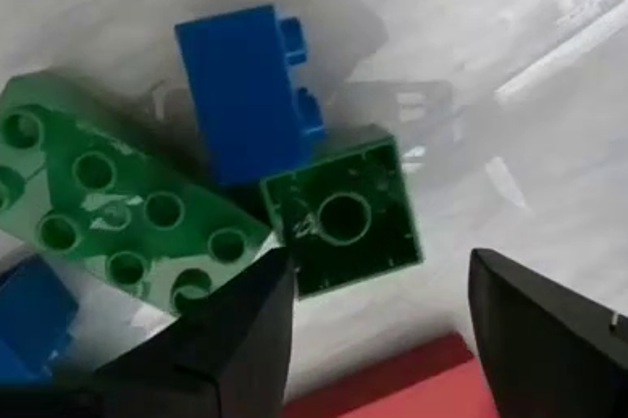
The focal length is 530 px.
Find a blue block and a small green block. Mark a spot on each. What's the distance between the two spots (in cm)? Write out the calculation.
Blue block: pixel (262, 125), depth ≈ 10.8 cm
Small green block: pixel (336, 202), depth ≈ 12.0 cm
Offset in the image plane ≈ 2.3 cm
Depth offset = 12.0 - 10.8 = 1.2 cm
Distance = sqrt(offset in the image plane^2 + depth offset^2) = sqrt(2.3^2 + 1.2^2) = 2.6 cm
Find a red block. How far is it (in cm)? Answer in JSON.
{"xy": [406, 413], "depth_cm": 14.9}
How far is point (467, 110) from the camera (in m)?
0.141
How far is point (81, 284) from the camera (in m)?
0.140
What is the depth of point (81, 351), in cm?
14.5
